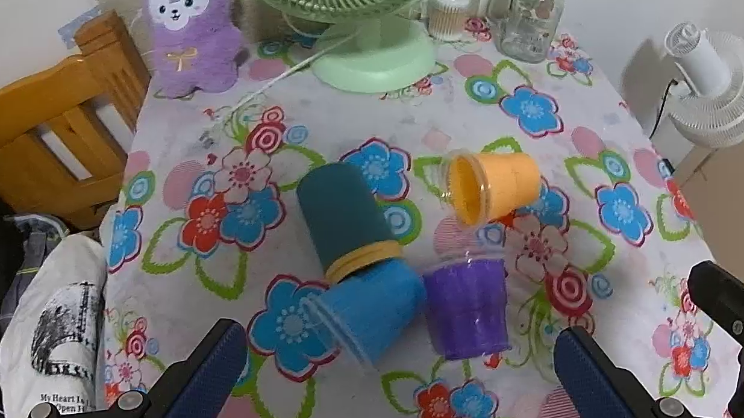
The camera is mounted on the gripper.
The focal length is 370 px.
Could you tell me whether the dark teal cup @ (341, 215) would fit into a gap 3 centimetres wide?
nope
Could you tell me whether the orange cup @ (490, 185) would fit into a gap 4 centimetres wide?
nope
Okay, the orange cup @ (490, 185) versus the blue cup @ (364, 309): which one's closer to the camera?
blue cup
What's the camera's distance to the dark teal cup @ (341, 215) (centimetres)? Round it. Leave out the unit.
30
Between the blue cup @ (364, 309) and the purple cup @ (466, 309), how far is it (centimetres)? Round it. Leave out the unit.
7
